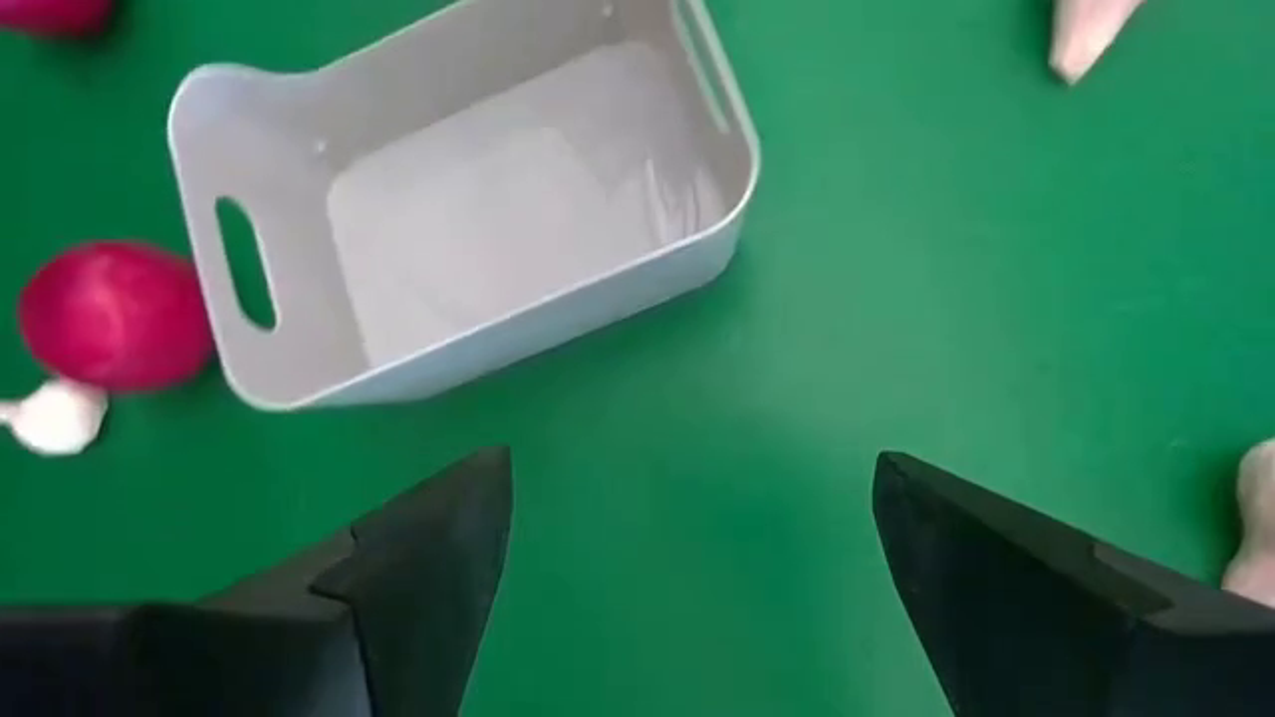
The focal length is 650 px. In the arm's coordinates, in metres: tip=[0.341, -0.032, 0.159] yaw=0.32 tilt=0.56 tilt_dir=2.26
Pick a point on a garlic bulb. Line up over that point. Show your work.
Garlic bulb: at (54, 419)
Spot straight below the gripper: (754, 471)
Error right in the image ≈ -0.323 m
Error up in the image ≈ 0.022 m
Image right, in the arm's axes = (cos(yaw), sin(yaw)) = (cos(0.32), sin(0.32)) = (0.949, 0.315)
Image up, in the arm's axes = (-sin(yaw), cos(yaw)) = (-0.315, 0.949)
Move = error right · image right + error up · image up = -0.323 · (0.949, 0.315) + 0.022 · (-0.315, 0.949) = (-0.313, -0.081) m
New position = tip + move = (0.341, -0.032) + (-0.313, -0.081) = (0.028, -0.113) m
Distance to move = √((-0.313)² + (-0.081)²) = 0.323 m
Lined up before the move (within 0.02 m)? 0.323 ≥ 0.02, so no
